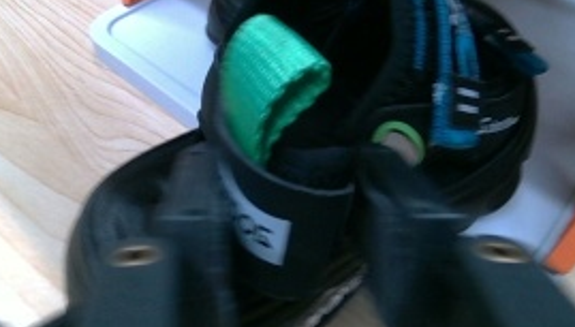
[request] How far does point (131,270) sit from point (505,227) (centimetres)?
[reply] 14.2 cm.
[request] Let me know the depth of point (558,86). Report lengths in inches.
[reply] 8.7 in.
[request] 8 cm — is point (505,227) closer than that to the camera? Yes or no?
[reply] No.
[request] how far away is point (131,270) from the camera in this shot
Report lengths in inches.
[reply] 2.5 in.
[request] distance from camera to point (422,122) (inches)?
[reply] 4.3 in.
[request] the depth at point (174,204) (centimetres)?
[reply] 8.0 cm.
